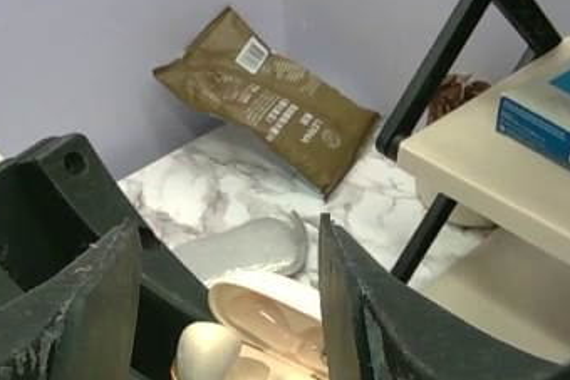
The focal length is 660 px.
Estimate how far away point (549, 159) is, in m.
0.476
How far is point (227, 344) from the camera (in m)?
0.175
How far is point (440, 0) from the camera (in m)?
0.769
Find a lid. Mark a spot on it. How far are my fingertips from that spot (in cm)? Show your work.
Where the fingertips would meet: at (227, 243), depth ≈ 14.9 cm
Lid: at (267, 307), depth ≈ 17.8 cm
Forward = object depth - fingertip depth = 17.8 - 14.9 = 2.9 cm
Right of the fingertips ≈ 1.0 cm
Down from the fingertips ≈ 2.1 cm
Straight-line distance = √(forward² + right² + down²) = √(2.9² + 1.0² + 2.1²) = 3.7 cm
